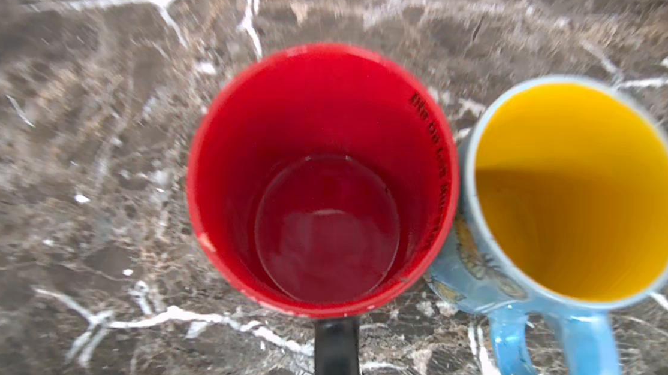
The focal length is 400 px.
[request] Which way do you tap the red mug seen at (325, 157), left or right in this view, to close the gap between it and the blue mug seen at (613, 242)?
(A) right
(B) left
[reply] A
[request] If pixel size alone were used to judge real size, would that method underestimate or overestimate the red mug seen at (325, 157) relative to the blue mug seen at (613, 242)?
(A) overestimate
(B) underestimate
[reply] B
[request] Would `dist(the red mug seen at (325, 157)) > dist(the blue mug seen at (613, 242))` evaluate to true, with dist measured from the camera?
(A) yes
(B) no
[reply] A
